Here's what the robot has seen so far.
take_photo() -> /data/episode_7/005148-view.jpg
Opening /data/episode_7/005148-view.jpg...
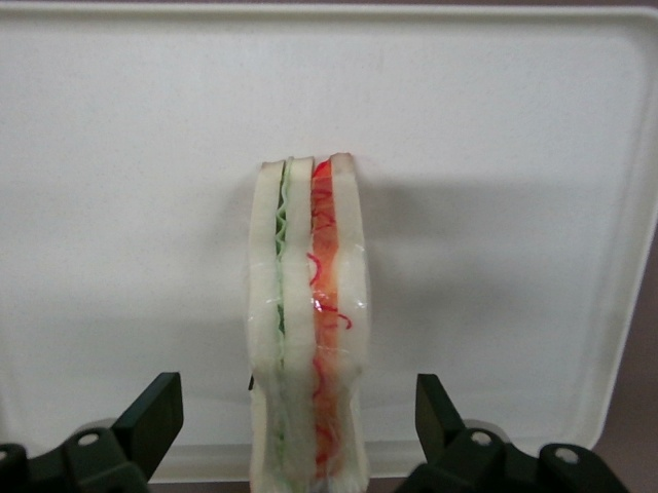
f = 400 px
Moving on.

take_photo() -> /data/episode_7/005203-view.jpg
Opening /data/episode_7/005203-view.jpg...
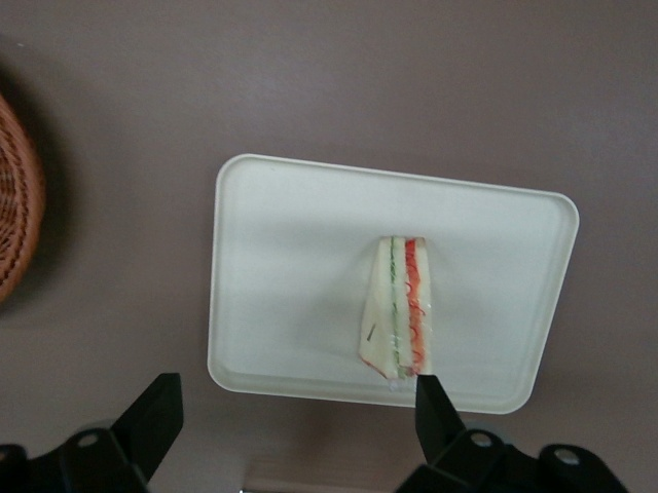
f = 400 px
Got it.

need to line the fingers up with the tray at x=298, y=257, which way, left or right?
Left.

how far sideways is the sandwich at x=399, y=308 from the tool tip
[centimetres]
Roughly 7.7 cm right.

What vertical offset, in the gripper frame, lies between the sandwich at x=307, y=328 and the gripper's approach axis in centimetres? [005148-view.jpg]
That's 2.4 cm up, gripper frame.

